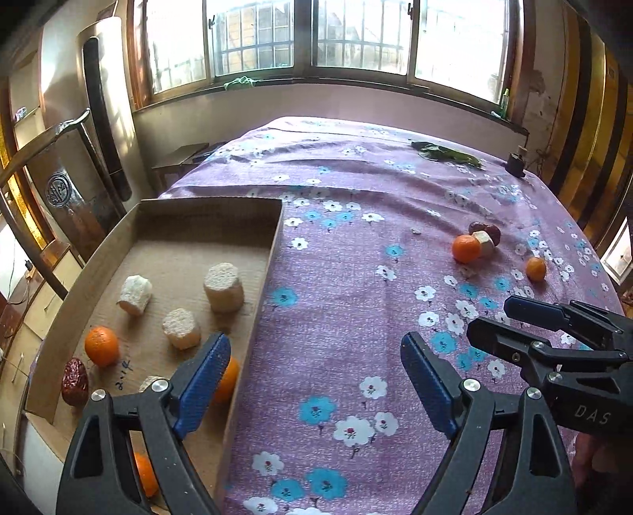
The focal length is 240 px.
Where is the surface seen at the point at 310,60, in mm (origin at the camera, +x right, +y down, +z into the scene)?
(-33, -1217, 1046)

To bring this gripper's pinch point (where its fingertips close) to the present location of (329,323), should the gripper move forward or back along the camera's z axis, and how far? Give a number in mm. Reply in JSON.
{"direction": "forward", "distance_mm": 69}

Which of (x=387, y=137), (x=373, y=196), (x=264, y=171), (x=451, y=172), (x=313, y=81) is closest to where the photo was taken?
(x=373, y=196)

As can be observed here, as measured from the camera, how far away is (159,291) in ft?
0.668

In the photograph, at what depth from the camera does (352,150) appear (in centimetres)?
46.9

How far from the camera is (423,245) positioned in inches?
10.60

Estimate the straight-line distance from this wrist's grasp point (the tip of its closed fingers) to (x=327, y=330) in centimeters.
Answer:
6.7

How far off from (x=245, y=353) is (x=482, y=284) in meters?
0.250

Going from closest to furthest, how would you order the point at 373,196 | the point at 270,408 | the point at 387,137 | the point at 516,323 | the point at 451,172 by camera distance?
1. the point at 270,408
2. the point at 516,323
3. the point at 373,196
4. the point at 451,172
5. the point at 387,137

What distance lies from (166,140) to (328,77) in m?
1.245

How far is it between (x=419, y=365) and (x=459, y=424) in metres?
0.036

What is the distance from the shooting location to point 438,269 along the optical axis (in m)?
0.243

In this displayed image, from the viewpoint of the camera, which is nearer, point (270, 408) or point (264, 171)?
point (270, 408)

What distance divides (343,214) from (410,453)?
0.272 metres

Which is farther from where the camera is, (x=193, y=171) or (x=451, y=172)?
(x=451, y=172)

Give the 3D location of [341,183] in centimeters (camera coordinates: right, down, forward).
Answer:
(4.0, -13.3, 36.8)

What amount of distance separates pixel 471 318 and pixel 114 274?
15.43 inches

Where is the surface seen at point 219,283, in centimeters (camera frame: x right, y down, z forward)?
(-7.5, 1.2, 17.9)

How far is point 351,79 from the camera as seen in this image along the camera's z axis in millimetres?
1064

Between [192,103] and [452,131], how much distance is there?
5.344 feet

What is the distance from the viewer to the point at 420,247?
26.7 cm

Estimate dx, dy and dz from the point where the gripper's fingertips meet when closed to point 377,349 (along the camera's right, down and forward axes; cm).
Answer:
(4.8, 3.0, 4.9)

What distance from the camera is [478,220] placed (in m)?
0.309

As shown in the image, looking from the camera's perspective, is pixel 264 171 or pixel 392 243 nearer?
pixel 392 243

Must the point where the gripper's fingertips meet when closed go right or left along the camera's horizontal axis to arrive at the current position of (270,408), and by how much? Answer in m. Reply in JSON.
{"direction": "left", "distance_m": 0.032}

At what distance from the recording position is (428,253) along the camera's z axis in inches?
10.24

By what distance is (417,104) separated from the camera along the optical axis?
100.7 cm
